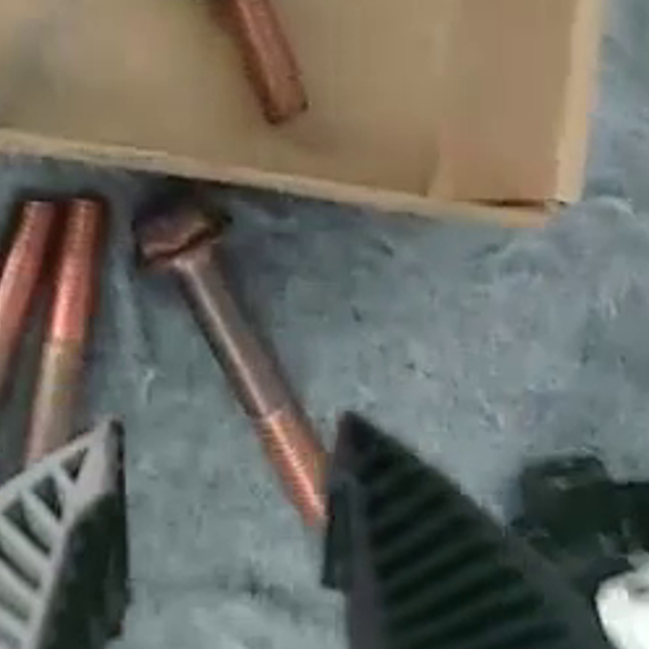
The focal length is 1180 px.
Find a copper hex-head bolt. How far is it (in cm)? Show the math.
Position in the image: (179, 236)
Endpoints: (169, 208), (293, 505)
Apparent span = sqrt((293 - 169)**2 + (505 - 208)**2) = 322 px
Actual span ~ 6.7 cm
Depth = focal length * actual span / apparent span = 1180 * 6.7 / 322 = 24.6 cm
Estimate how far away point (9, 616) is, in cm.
10.0
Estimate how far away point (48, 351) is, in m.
0.224
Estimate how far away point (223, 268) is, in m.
0.252
